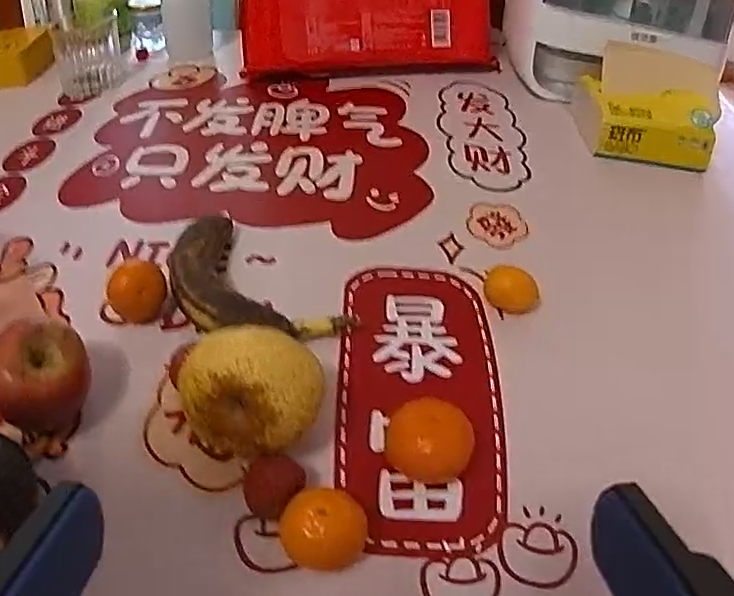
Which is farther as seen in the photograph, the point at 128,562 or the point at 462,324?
the point at 462,324

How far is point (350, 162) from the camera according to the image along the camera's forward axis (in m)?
0.529

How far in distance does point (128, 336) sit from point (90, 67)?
1.346 feet

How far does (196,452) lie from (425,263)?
0.695ft

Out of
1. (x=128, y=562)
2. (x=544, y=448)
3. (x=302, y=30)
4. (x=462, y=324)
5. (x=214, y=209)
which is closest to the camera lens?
(x=128, y=562)

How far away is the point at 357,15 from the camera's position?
2.004ft

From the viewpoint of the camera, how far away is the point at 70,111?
1.958 ft

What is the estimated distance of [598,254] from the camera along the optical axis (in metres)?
0.458

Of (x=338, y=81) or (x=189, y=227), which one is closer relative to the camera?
(x=189, y=227)

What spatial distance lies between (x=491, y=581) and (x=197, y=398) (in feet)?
0.555

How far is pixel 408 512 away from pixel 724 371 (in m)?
0.251

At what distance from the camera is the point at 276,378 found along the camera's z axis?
280 millimetres

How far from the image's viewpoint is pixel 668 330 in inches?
15.86

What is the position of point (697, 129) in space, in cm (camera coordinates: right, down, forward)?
(33.2, -17.0, 53.3)

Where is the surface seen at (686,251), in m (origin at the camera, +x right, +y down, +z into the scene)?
(0.273, -0.041, 0.471)

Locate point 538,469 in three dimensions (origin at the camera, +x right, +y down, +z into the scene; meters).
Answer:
(0.096, 0.094, 0.321)

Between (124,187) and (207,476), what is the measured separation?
0.293 m

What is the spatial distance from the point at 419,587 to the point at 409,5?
577 millimetres

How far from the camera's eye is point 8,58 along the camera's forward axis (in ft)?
2.048

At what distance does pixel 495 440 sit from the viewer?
33.4cm

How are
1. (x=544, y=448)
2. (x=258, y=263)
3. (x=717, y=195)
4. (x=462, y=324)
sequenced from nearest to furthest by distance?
(x=544, y=448) → (x=462, y=324) → (x=258, y=263) → (x=717, y=195)

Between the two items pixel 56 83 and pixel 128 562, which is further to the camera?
pixel 56 83

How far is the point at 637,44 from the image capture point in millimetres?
561
